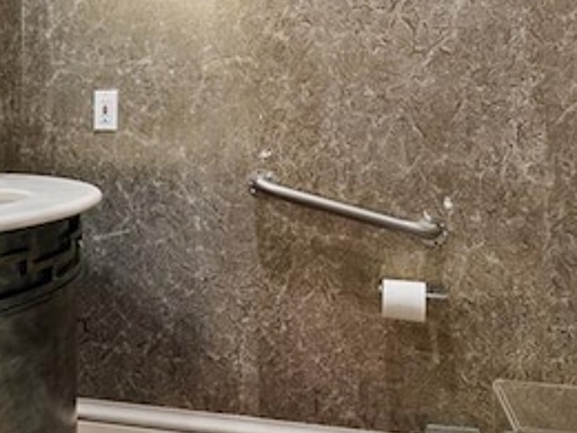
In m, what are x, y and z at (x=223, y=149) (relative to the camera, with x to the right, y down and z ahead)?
(-0.20, -0.20, 1.82)

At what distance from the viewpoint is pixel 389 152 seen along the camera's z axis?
1766 mm

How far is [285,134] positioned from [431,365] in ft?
2.43

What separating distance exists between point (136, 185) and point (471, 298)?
3.25ft

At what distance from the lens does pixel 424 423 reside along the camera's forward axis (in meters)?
1.87

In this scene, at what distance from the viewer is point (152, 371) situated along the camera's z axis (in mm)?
1944

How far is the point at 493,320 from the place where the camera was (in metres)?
1.81

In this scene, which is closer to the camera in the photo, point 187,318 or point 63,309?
point 63,309

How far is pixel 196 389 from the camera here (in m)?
1.93

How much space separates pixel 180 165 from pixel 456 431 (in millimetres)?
1021

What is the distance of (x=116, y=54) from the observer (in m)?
1.80

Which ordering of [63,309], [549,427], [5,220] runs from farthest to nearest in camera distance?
1. [549,427]
2. [63,309]
3. [5,220]

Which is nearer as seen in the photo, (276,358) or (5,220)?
(5,220)

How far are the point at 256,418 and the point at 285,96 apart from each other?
3.04ft

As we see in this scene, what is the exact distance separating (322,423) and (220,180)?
733 millimetres

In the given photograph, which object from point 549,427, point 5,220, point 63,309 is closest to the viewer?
point 5,220

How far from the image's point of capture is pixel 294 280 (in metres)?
1.85

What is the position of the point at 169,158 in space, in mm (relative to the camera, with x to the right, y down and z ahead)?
(-359, -177, 1837)

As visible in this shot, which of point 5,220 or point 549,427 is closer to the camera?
point 5,220

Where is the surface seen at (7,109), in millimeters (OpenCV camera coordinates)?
(-854, -322, 1799)

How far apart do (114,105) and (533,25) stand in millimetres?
1191

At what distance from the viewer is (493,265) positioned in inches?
70.6

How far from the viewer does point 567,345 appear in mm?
1806
